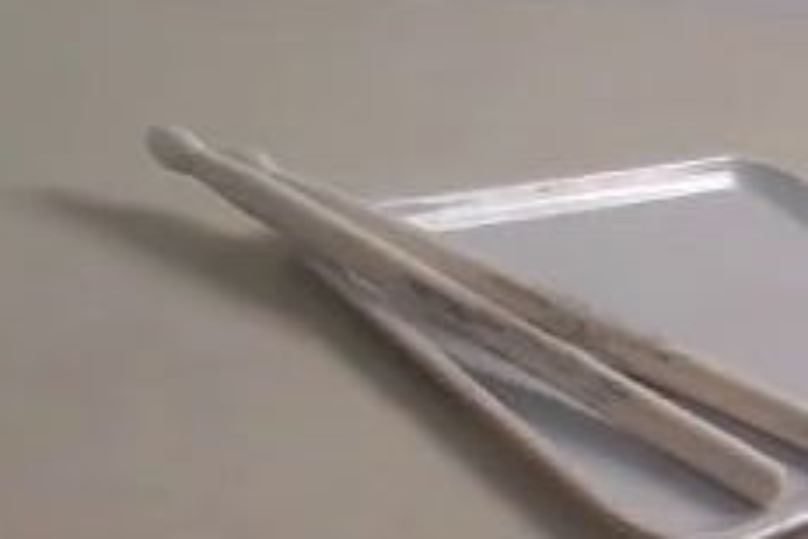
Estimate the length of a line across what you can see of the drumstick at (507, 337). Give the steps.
Physical span ≈ 22.8 cm
Endpoints: (150, 133), (782, 495)
Span in the image = √((782 - 150)² + (495 - 133)²) = 728 px
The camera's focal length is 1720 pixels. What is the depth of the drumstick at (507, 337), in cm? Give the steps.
Distance = focal length · physical span / span in the image = 1720 · 22.8 / 728 = 53.9 cm
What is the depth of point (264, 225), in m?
0.564
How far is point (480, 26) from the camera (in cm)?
77.5
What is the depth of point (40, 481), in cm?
42.4
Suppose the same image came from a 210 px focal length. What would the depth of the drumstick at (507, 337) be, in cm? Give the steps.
Distance = focal length · physical span / span in the image = 210 · 22.8 / 728 = 6.6 cm
